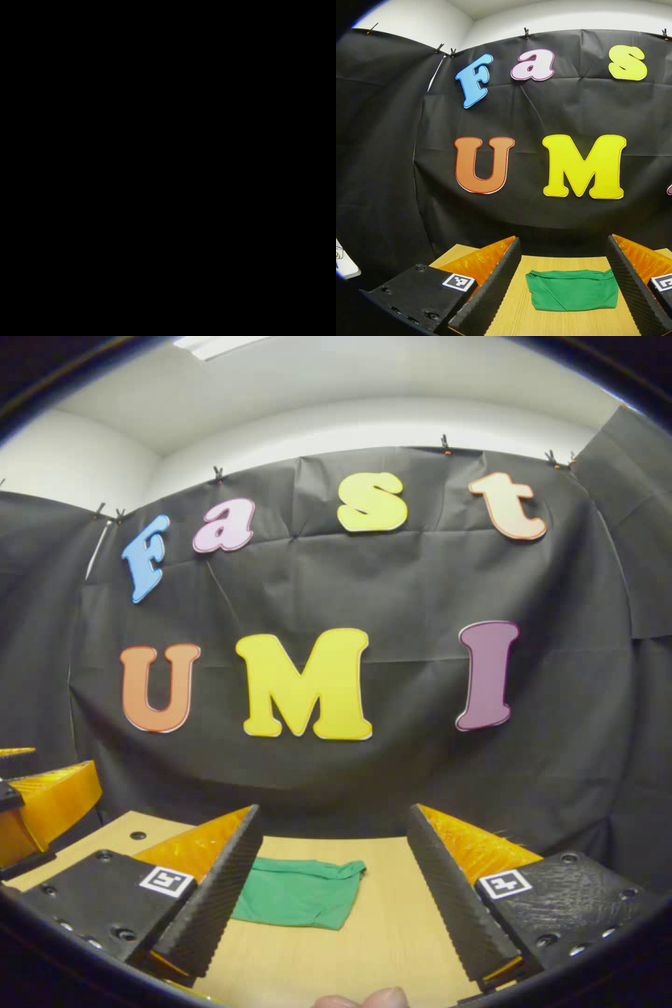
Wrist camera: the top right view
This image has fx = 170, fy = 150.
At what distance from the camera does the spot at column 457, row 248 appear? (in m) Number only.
0.781

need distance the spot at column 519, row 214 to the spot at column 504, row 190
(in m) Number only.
0.138

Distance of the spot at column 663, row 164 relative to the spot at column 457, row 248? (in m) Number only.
1.103

